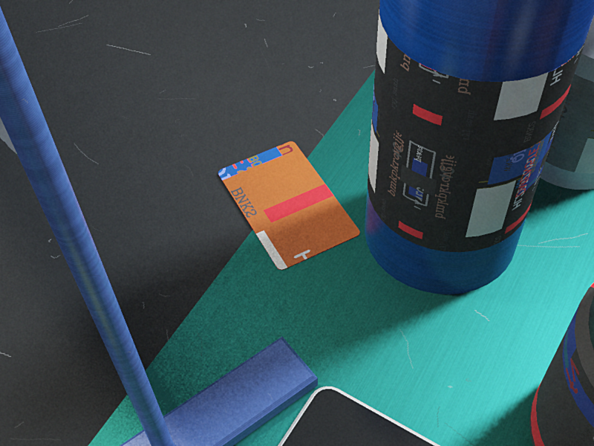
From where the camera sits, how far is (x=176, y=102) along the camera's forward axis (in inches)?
20.83

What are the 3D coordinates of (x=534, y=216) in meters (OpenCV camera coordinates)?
(0.140, -0.004, 0.459)

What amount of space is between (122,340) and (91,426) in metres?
0.132

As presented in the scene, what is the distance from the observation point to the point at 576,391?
30.9cm

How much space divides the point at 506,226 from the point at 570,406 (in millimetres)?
103

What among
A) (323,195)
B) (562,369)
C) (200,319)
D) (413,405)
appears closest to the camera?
(562,369)

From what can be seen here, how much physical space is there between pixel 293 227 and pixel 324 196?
0.030 meters

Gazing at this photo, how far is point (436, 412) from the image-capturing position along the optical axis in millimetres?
387

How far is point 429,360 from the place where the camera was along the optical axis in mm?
404

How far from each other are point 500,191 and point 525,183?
1.5 centimetres

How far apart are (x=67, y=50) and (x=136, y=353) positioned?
1.116 ft

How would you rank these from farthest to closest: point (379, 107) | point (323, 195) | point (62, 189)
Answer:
point (323, 195), point (379, 107), point (62, 189)

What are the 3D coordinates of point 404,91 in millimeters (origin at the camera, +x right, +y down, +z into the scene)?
(46, -56, 331)

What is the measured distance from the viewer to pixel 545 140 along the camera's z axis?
1.150ft

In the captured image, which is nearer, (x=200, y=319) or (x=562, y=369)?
(x=562, y=369)

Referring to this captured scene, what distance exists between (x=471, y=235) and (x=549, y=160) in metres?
0.109

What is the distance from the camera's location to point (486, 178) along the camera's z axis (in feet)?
1.154

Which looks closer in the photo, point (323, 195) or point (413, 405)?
point (413, 405)

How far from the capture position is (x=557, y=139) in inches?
17.65

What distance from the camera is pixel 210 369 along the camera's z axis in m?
0.405

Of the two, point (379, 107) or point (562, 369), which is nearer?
point (562, 369)

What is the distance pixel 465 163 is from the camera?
0.344 metres

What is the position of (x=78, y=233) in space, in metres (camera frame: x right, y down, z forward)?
(-0.064, 0.003, 0.228)
